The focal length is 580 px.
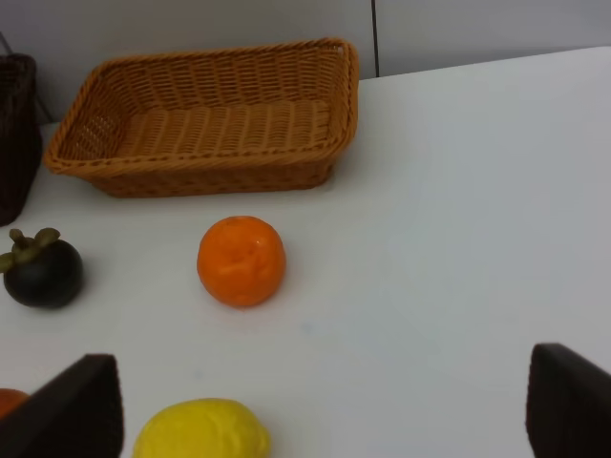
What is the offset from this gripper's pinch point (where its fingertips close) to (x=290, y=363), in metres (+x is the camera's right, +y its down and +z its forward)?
(-0.015, 0.069, 0.313)

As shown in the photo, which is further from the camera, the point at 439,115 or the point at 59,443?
the point at 439,115

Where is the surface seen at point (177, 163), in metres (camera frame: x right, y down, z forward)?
(-0.114, -0.058, 0.509)

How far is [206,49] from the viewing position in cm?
67.3

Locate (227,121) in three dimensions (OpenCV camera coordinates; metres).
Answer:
(-0.089, -0.121, 0.650)

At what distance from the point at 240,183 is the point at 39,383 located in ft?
0.780

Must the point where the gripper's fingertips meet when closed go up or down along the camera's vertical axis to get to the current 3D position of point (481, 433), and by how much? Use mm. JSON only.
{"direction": "down", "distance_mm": 103}

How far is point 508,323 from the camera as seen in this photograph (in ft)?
1.425

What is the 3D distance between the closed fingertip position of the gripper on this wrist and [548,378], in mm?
44

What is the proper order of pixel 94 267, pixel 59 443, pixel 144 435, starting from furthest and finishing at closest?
pixel 94 267 > pixel 144 435 > pixel 59 443

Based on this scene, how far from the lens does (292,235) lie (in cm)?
52.2

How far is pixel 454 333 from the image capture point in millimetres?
434

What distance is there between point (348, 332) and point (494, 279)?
124 mm

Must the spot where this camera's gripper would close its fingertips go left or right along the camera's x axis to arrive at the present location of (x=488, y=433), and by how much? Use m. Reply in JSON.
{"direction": "right", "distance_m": 0.115}

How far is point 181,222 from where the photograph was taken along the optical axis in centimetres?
54.9

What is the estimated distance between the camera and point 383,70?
2.260 ft

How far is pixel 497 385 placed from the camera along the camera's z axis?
0.403 meters

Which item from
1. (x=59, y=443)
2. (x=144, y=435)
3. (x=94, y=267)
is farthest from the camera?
(x=94, y=267)

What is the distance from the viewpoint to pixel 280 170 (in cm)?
52.9

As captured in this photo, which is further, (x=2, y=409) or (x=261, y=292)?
(x=261, y=292)

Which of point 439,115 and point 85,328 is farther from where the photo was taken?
point 439,115

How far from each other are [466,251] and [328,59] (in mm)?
266

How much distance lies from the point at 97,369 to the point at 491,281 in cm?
39.8

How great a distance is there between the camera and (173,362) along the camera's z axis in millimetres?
445

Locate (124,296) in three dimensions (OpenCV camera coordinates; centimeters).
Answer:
(-15.5, 5.6, 49.6)

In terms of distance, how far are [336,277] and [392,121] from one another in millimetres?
213

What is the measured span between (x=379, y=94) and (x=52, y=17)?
36.9 cm
